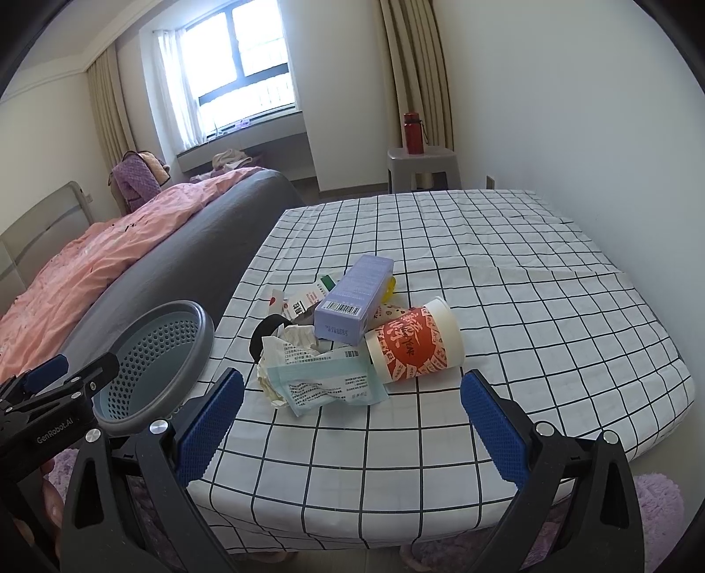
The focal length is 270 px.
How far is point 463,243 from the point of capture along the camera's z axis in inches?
17.15

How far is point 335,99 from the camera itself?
1586 mm

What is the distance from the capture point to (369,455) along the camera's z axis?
20.1 centimetres

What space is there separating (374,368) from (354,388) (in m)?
0.030

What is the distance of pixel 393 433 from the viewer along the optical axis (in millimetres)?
216

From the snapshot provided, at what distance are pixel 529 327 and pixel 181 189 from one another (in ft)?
4.895

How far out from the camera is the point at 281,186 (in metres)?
1.164

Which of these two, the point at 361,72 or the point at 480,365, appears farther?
the point at 361,72

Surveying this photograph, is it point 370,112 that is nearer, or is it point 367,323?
point 367,323

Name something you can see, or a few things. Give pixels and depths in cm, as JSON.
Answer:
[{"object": "wrapper", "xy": [328, 386], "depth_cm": 21.4}, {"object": "lilac box", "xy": [355, 295], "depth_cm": 26.5}]

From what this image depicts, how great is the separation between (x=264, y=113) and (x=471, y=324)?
290.2 centimetres

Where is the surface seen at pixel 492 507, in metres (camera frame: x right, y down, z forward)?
(0.108, 0.165, 0.140)

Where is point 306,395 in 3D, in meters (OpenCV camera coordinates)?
(-0.038, 0.083, 0.211)

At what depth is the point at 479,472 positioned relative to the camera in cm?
16.8

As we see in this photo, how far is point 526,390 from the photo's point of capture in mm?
217

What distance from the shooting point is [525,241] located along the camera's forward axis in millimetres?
416

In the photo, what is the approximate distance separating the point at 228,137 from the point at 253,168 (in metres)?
1.314

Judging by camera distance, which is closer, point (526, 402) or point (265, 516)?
point (265, 516)
